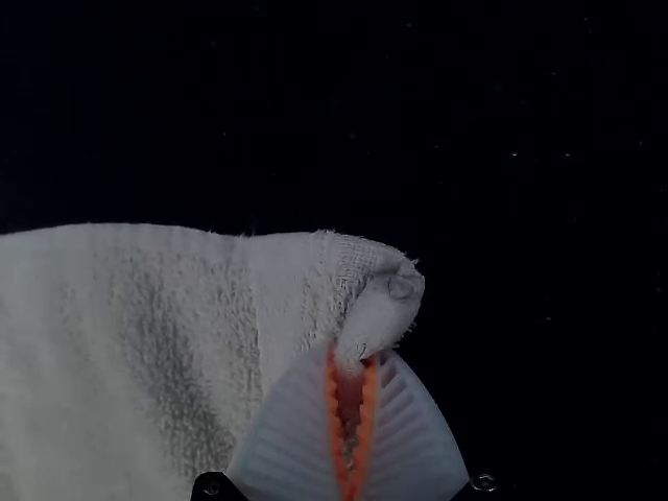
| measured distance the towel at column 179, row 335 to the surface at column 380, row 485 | 0.083 meters |
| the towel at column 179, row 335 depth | 0.161 meters |
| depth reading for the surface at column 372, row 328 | 0.125 meters |
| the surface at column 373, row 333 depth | 0.125 meters |
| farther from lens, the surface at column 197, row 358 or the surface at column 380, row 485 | the surface at column 197, row 358 |
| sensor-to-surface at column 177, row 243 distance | 0.160 meters |
